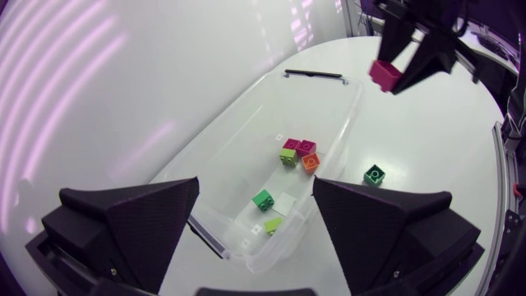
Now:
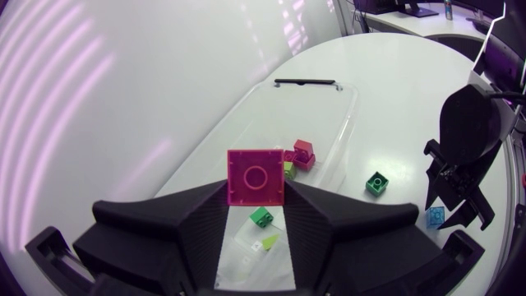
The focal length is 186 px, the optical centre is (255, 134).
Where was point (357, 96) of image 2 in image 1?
[362, 90]
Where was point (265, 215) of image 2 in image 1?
[266, 198]
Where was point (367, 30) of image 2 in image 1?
[372, 33]
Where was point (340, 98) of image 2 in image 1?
[346, 91]
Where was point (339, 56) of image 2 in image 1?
[343, 55]
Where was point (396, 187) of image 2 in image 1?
[392, 181]
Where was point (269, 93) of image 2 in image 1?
[278, 82]
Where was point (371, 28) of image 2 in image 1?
[375, 32]
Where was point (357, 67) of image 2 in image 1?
[360, 67]
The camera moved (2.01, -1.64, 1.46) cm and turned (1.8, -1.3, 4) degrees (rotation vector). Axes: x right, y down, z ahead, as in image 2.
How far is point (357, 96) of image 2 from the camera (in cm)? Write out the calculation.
Same point in image 1: (362, 90)
Lens distortion: too large to triangulate
Estimated depth ≈ 20.4 cm
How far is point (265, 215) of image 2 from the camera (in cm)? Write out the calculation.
Same point in image 1: (266, 198)
Lens distortion: too large to triangulate
Estimated depth ≈ 30.4 cm
